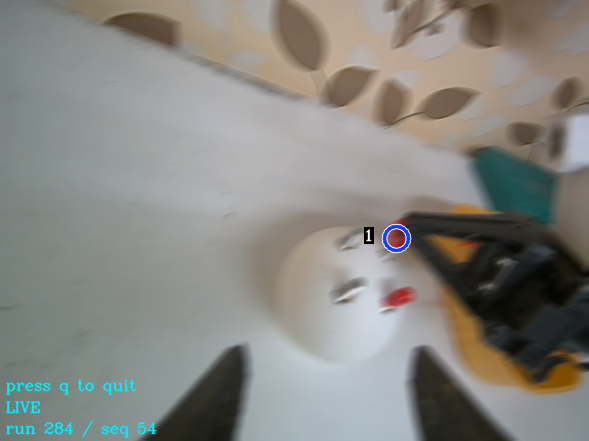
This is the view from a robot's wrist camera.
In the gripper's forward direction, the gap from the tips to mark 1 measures 11.7 cm.
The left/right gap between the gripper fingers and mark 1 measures 5.7 cm right.
